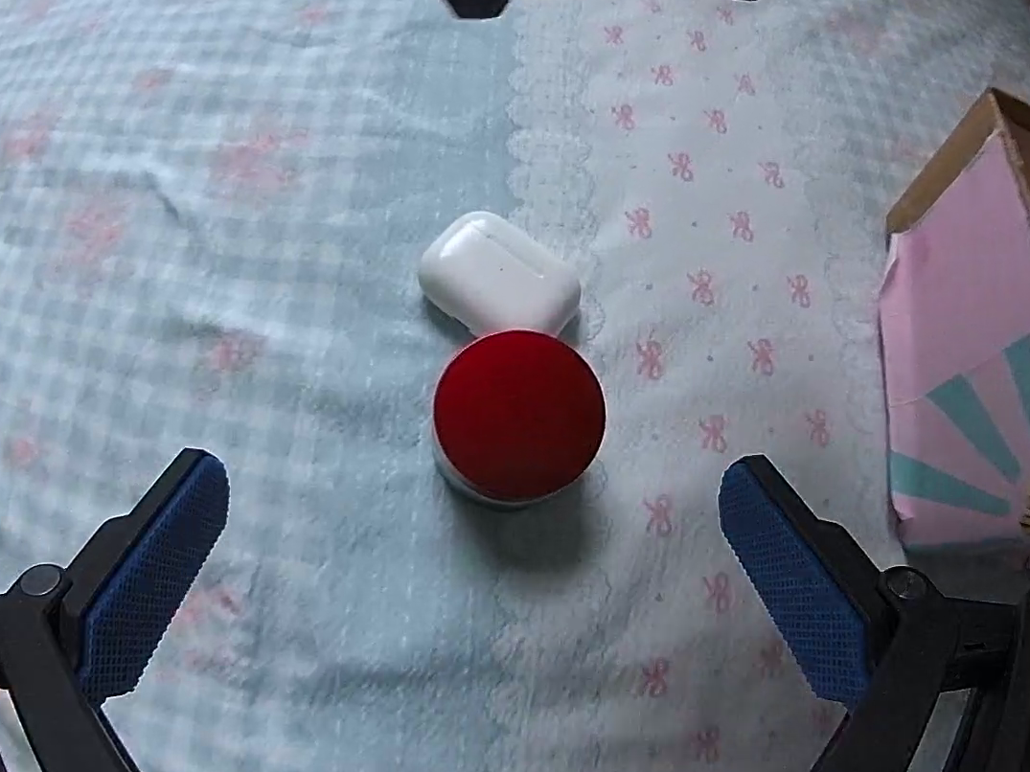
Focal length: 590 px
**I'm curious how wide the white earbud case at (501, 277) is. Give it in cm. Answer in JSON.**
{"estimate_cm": 6.3}

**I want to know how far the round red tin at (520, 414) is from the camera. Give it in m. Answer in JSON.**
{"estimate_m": 0.185}

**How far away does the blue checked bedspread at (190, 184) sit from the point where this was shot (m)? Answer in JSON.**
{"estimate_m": 0.263}

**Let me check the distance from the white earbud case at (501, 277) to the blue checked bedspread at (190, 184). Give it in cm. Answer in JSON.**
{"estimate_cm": 16.1}

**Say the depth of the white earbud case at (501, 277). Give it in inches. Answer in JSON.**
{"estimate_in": 9.0}

